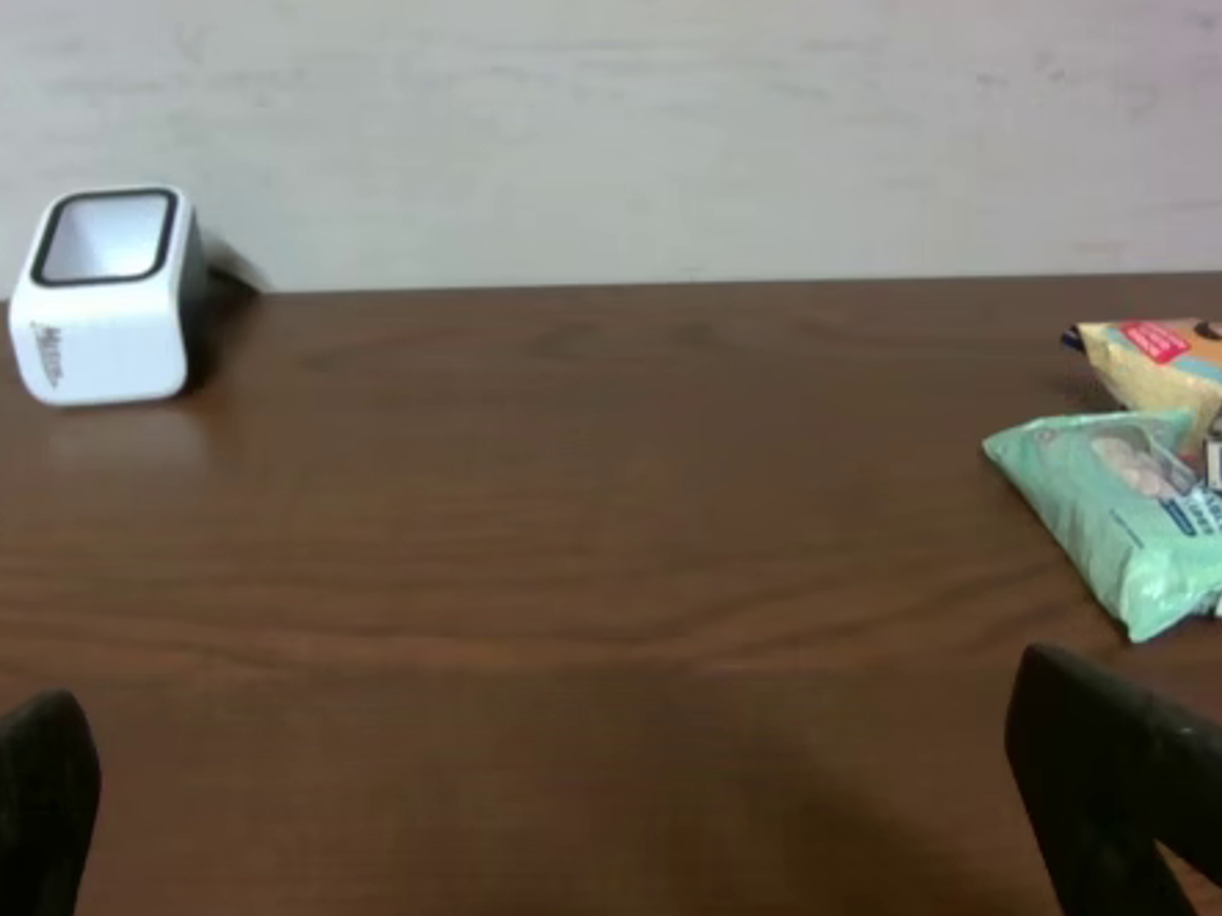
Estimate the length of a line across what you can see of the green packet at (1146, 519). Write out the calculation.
Actual size ≈ 9.6 cm
Edges: (1078, 418), (1211, 614)
Apparent size = √((1211 - 1078)² + (614 - 418)²) = 237 px
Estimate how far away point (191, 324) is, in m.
0.51
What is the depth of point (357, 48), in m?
0.53
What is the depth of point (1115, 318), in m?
0.55
